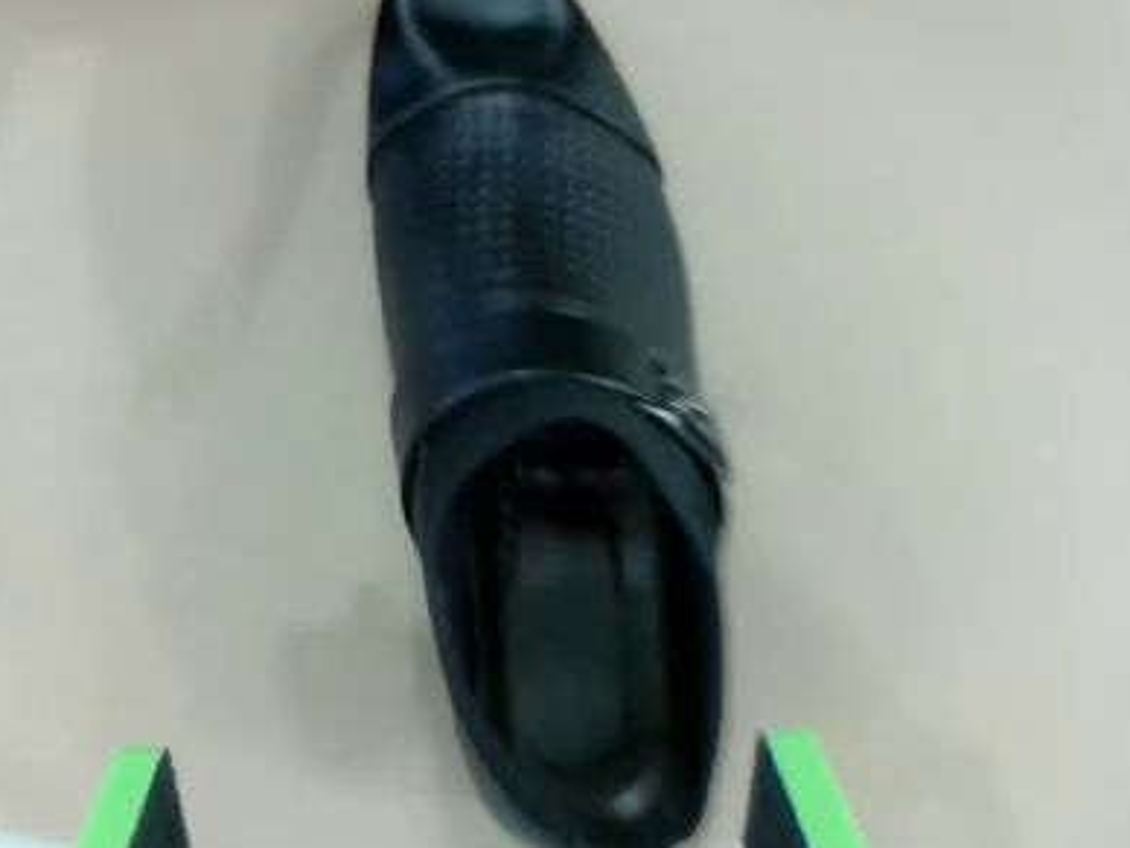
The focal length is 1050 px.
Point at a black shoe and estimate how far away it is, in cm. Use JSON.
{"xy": [540, 531], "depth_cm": 24.1}
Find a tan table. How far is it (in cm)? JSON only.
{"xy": [1035, 179], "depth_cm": 31.3}
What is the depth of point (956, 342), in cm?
31.5
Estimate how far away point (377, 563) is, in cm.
32.3
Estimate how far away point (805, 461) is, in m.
0.318
